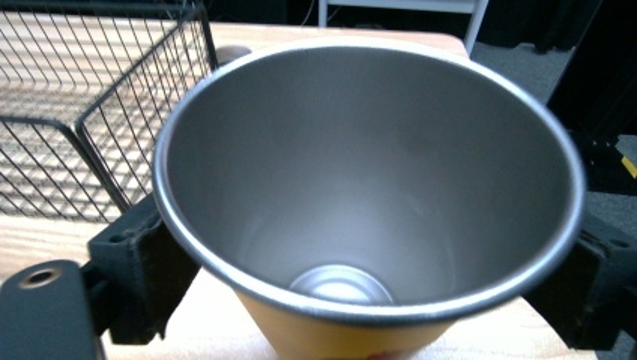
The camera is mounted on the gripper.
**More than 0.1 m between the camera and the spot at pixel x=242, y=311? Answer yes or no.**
Yes

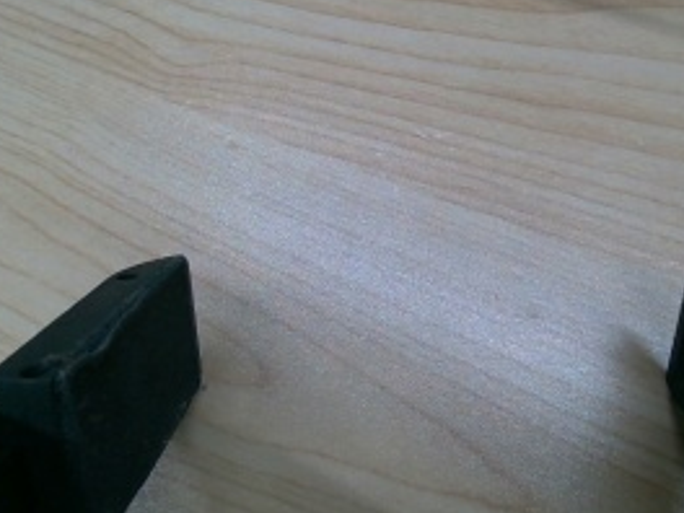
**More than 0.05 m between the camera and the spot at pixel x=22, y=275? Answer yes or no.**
Yes

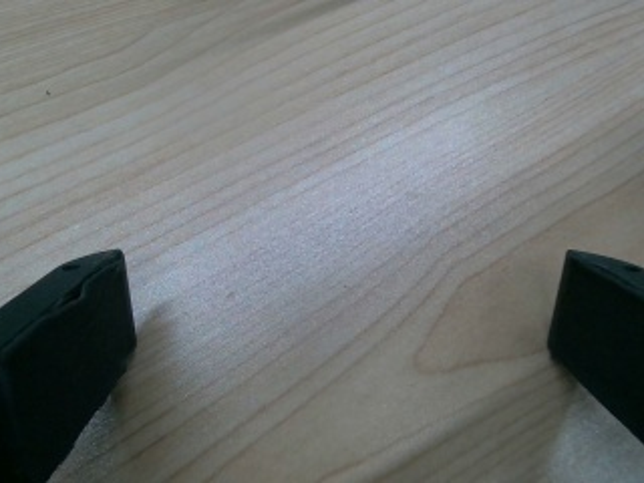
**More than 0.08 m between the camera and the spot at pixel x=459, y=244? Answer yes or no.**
Yes

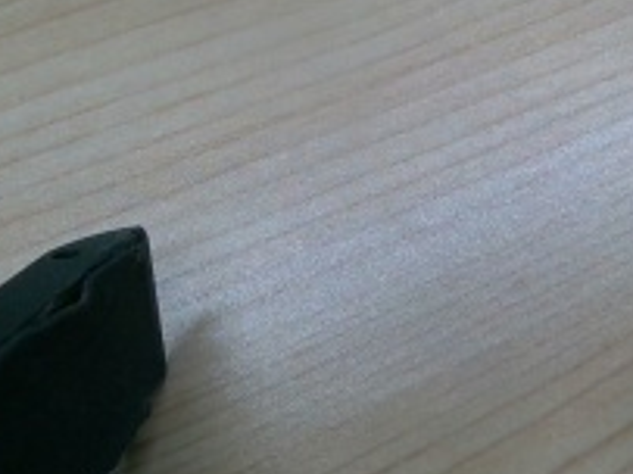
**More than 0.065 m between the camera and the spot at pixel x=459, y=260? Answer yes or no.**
Yes

